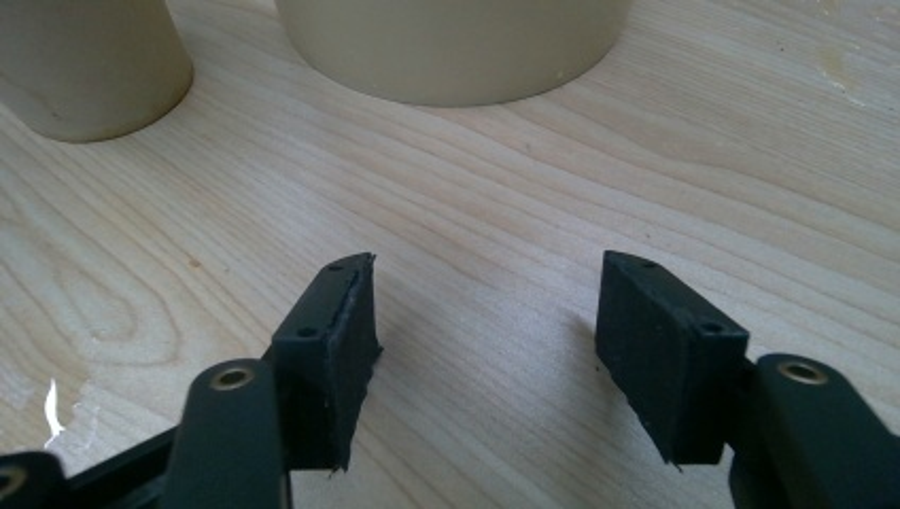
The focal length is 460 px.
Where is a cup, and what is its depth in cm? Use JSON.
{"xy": [421, 51], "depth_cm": 13.5}
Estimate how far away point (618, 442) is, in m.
0.097
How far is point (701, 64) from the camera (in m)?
0.161
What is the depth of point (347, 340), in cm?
7.0
